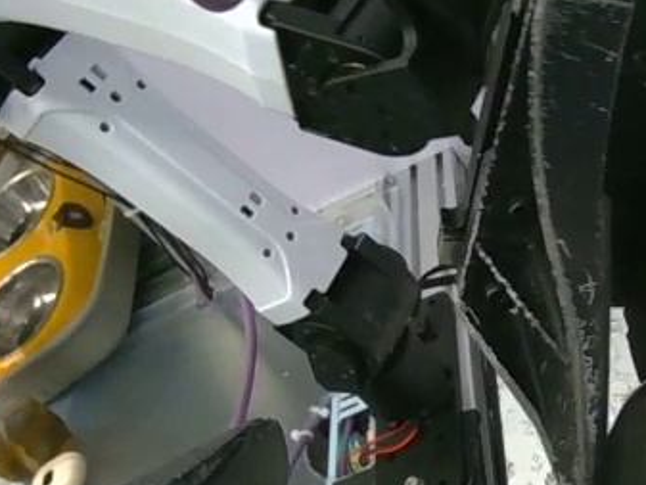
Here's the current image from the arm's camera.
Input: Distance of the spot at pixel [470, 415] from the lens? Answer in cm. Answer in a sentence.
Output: The depth of the spot at pixel [470, 415] is 58.2 cm.
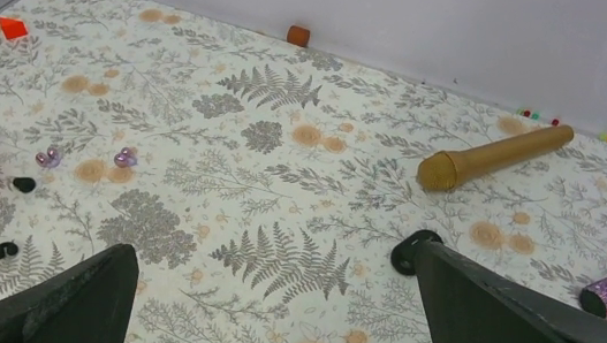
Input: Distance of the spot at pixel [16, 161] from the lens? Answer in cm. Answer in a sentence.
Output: The depth of the spot at pixel [16, 161] is 63.0 cm.
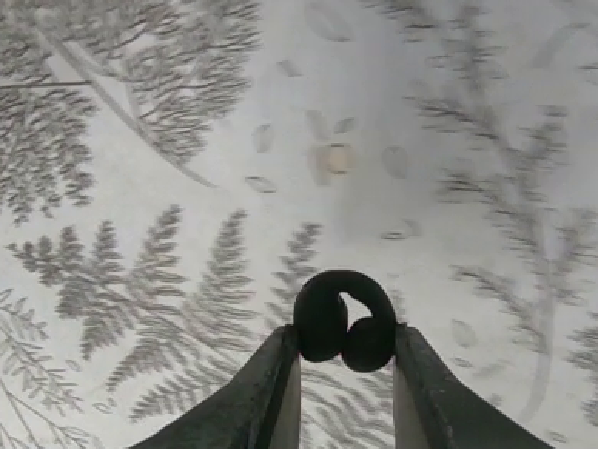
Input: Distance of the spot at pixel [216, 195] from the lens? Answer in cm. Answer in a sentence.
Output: The depth of the spot at pixel [216, 195] is 17.8 cm.
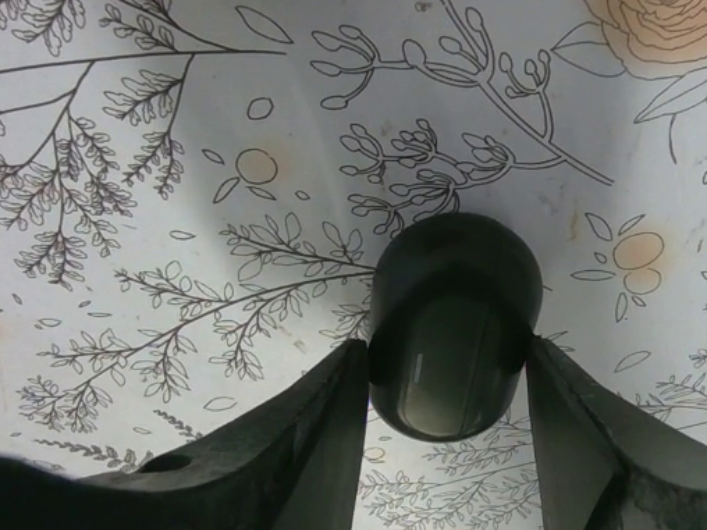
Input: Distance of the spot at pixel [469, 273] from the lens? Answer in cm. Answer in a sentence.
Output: The depth of the spot at pixel [469, 273] is 12.6 cm.
